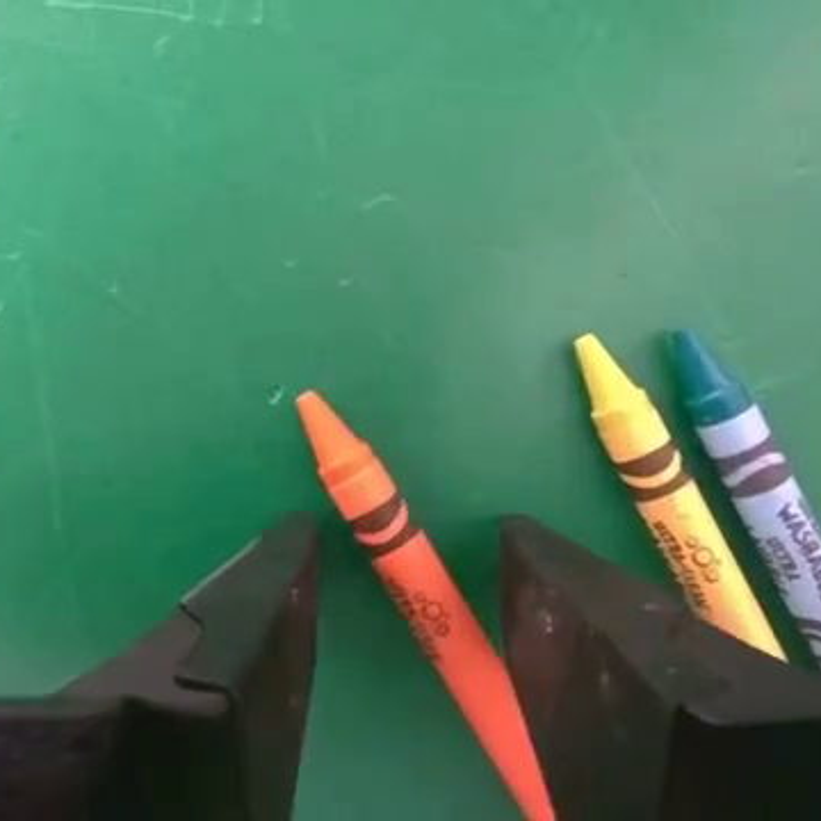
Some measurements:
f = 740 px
For the orange crayon at pixel <429, 600> and the yellow crayon at pixel <637, 441>, which is farther from the gripper's fingertips?
A. the yellow crayon
B. the orange crayon
A

Is the blue crayon at pixel <733, 429> located at a straight-line distance of at most 0.1 m from the gripper's fingertips?
A. No
B. Yes
B

